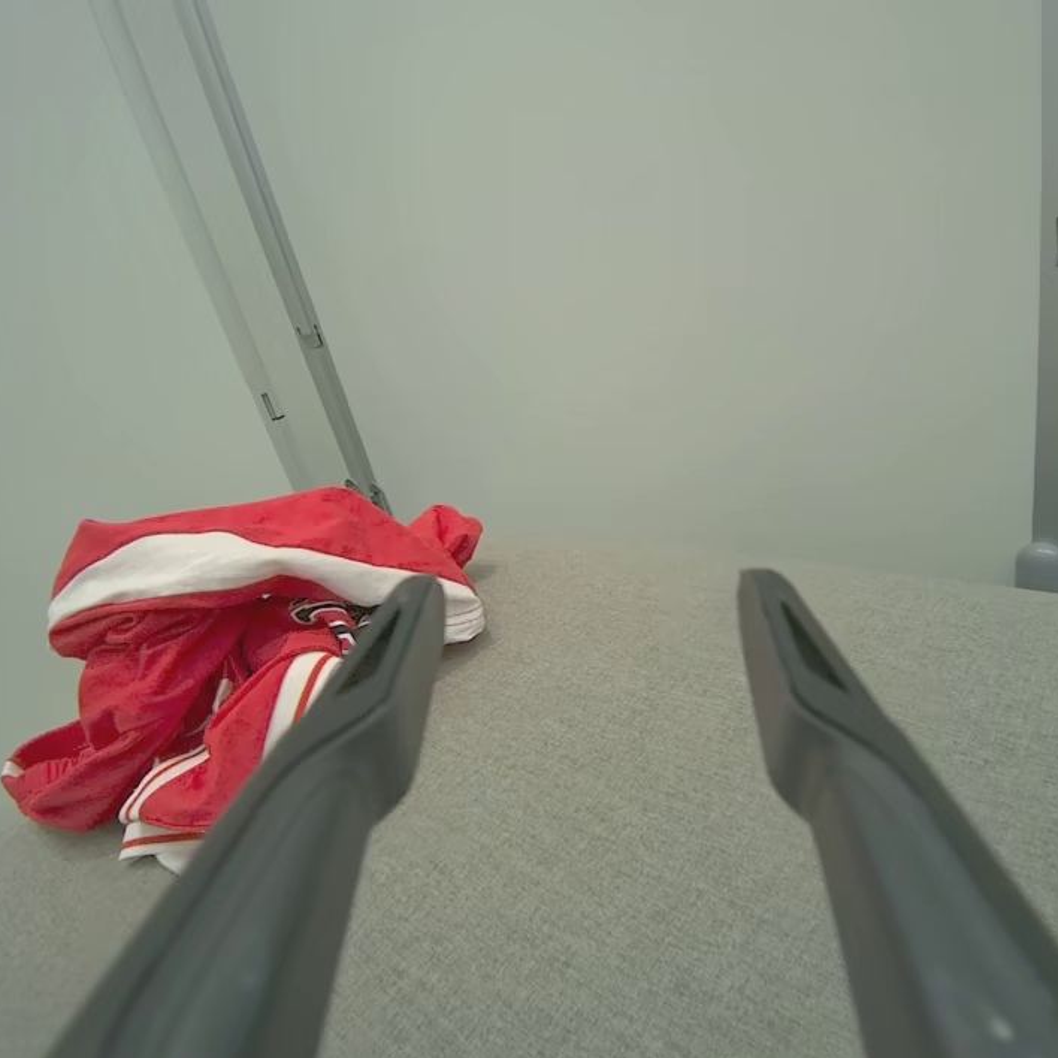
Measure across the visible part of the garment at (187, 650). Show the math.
Actual size: about 23.8 cm
Edges: (10, 792), (371, 505)
Apparent size = sqrt((371 - 10)^2 + (792 - 505)^2) = 461 px
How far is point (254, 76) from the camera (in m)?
0.996
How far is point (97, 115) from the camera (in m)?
0.746
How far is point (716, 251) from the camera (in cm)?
69.9
